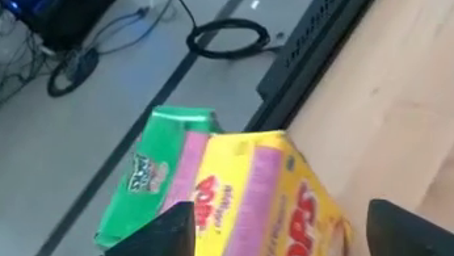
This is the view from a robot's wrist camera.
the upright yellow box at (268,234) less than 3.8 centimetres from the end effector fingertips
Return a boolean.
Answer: False
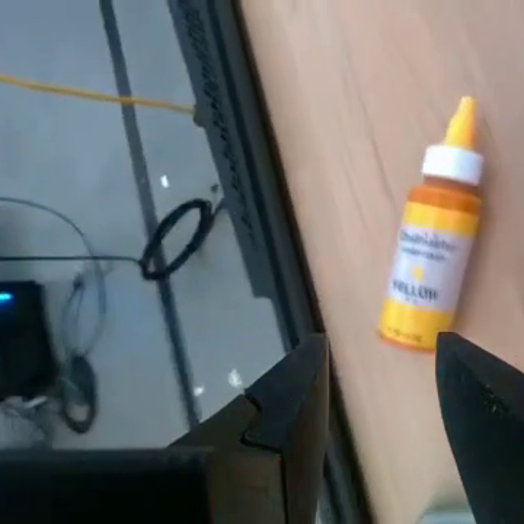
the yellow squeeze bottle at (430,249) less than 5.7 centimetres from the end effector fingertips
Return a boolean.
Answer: False
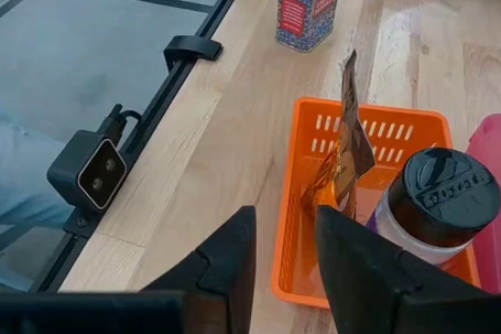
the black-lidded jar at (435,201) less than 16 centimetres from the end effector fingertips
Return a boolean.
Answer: True
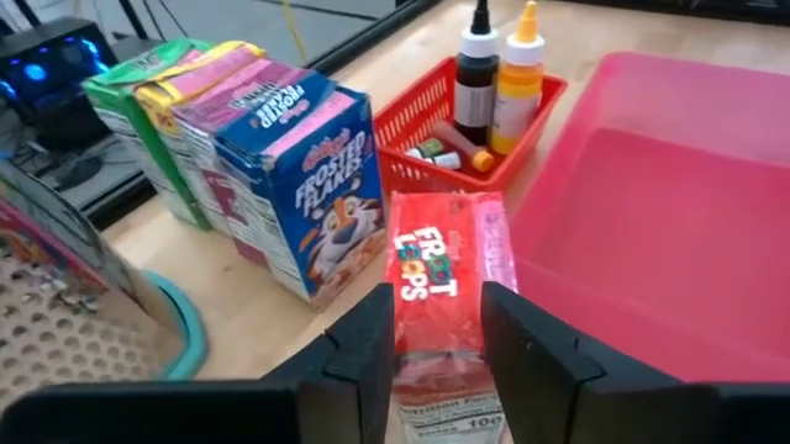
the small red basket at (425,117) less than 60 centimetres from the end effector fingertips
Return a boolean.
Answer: True
